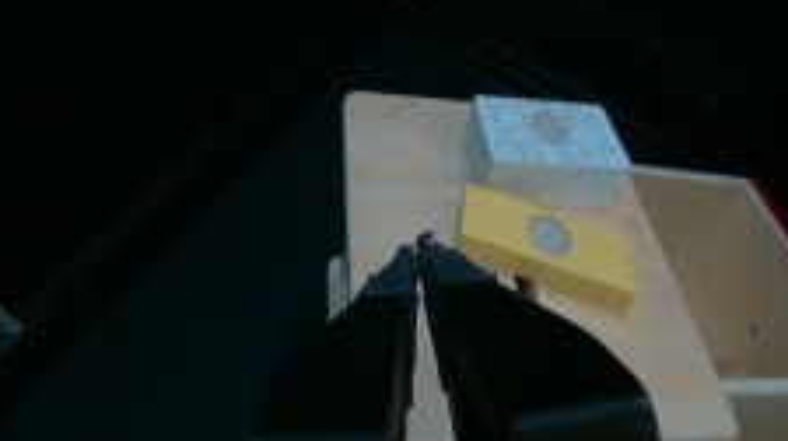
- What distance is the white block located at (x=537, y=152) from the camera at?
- 243 millimeters
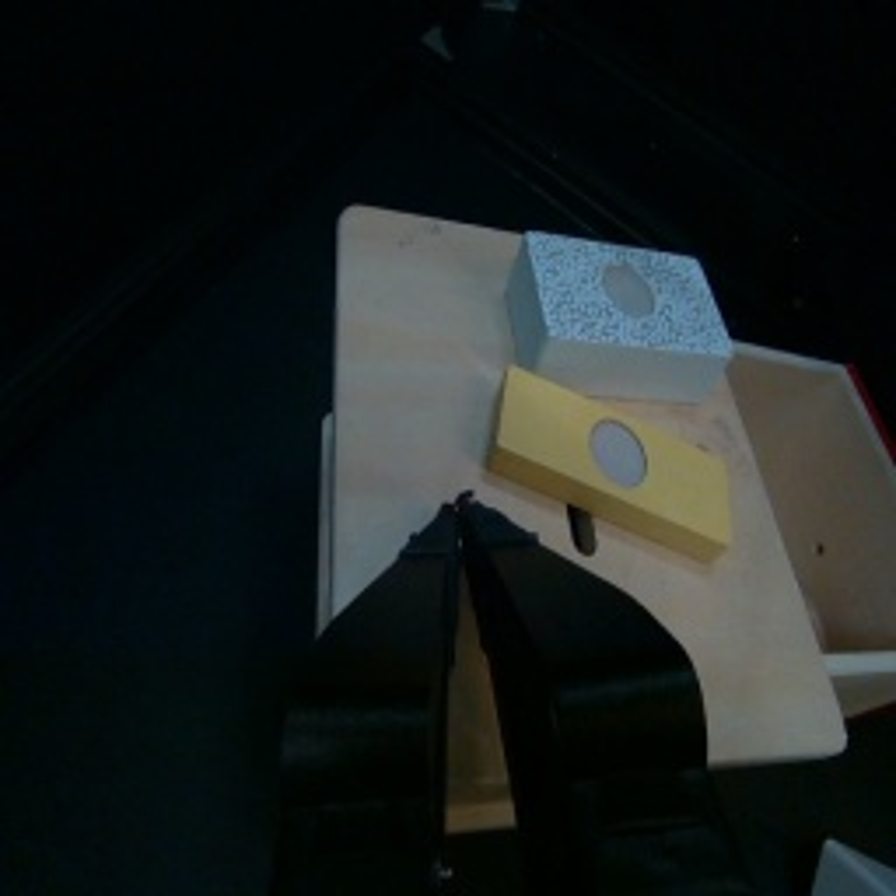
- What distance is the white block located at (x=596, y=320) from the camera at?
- 165 millimeters
